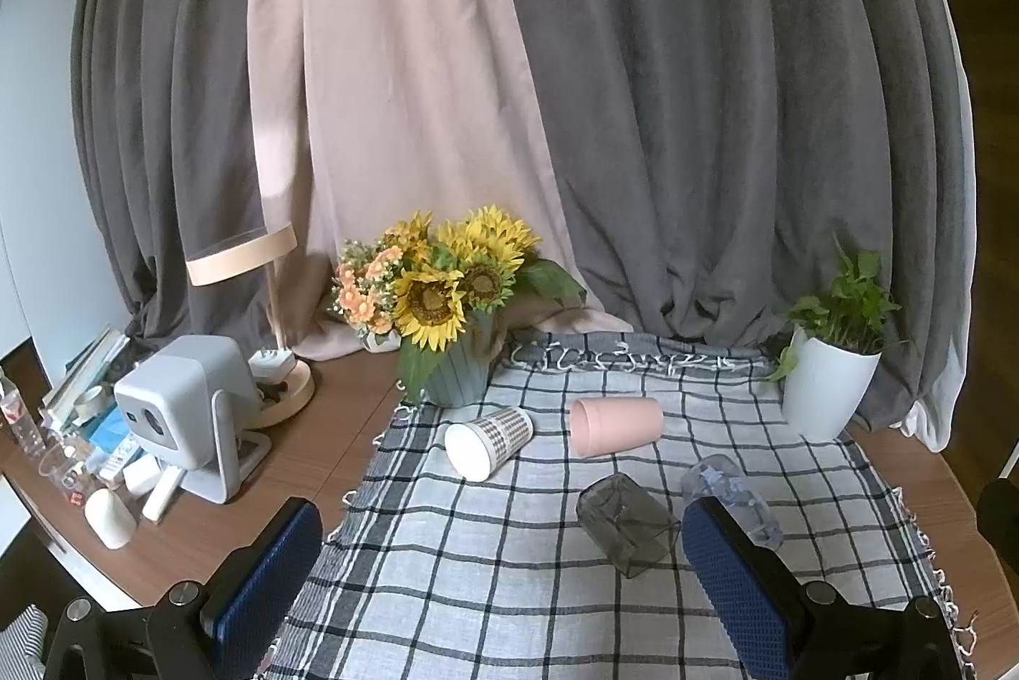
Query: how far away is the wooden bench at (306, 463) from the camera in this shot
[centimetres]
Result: I'd say 55.8 centimetres.
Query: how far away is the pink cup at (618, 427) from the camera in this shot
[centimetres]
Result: I'd say 50.9 centimetres.
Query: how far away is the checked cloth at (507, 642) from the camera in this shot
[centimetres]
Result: I'd say 33.8 centimetres.
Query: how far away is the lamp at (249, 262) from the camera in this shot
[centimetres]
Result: I'd say 50.6 centimetres.
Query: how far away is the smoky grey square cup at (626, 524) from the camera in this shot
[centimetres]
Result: I'd say 44.2 centimetres.
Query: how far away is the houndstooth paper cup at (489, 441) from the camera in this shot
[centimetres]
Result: I'd say 49.3 centimetres.
